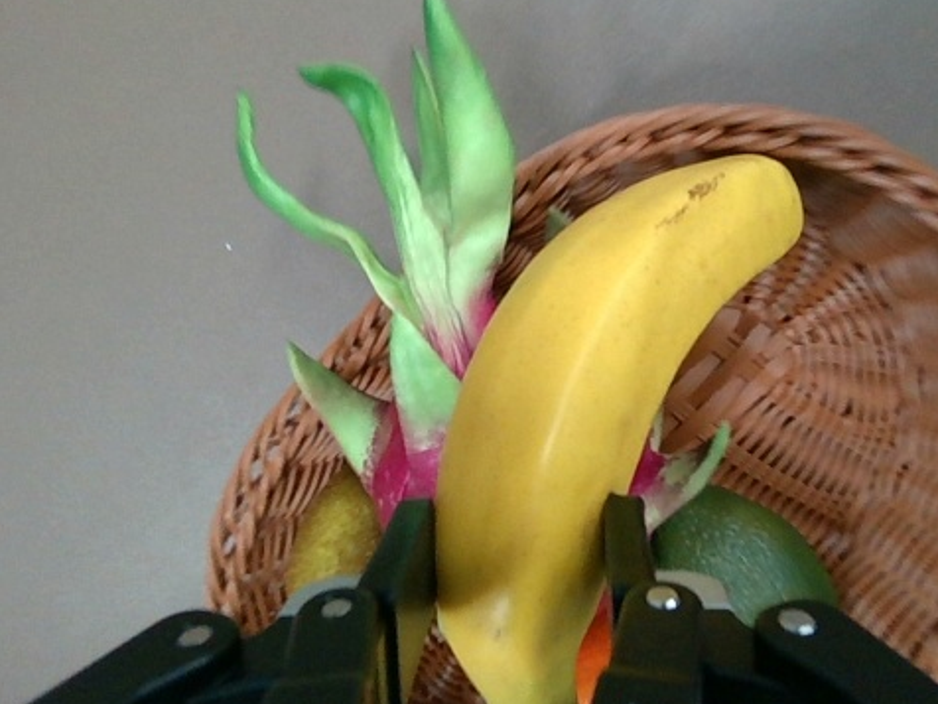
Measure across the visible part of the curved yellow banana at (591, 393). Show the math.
Actual size ≈ 12.1 cm
Endpoints: (467, 674), (694, 164)
Size in the image = sqrt((694 - 467)^2 + (674 - 164)^2) = 558 px
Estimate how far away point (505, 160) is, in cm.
21.5
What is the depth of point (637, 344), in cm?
15.5
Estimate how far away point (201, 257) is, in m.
0.33
